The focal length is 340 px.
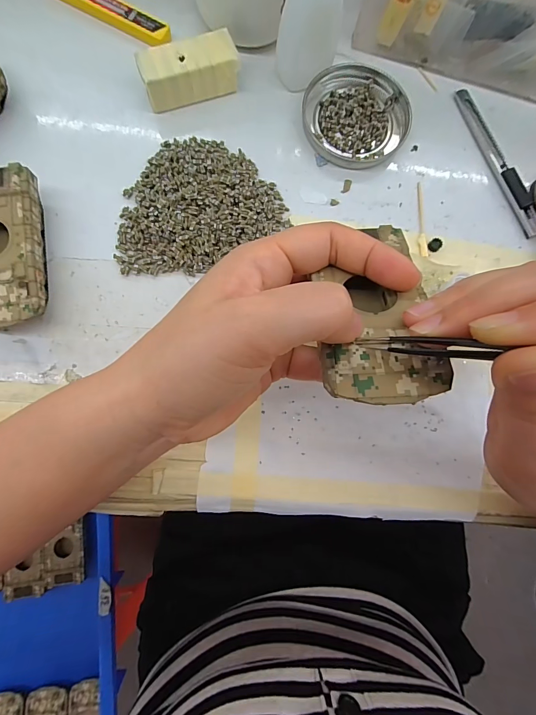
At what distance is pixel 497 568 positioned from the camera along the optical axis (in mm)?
423

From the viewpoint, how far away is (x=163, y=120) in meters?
0.25

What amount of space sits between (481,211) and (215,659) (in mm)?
398

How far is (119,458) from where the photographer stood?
0.14 meters

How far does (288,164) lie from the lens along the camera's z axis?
250 mm

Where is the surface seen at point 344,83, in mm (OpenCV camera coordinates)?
(58, -207, 258)

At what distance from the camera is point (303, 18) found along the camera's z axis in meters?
0.22

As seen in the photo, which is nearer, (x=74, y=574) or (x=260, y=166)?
(x=260, y=166)

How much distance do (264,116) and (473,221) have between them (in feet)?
0.57

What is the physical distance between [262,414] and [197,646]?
0.705 ft

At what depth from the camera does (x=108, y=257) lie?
0.23 m

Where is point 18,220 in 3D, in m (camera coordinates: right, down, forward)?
(-0.151, -0.083, 0.207)

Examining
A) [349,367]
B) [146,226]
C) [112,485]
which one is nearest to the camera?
[349,367]

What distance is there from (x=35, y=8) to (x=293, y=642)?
51.2cm

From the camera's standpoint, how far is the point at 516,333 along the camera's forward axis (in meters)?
0.10

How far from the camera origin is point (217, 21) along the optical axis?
246mm

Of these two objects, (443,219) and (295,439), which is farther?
(443,219)

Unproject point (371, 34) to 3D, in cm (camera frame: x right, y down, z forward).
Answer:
(7.9, -24.7, 26.1)

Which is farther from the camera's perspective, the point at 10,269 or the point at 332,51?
the point at 332,51

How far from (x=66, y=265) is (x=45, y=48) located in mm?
164

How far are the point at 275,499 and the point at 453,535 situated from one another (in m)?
0.34

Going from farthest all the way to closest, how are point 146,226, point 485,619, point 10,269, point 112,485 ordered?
point 485,619
point 146,226
point 10,269
point 112,485

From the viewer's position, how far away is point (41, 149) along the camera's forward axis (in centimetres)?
23.9
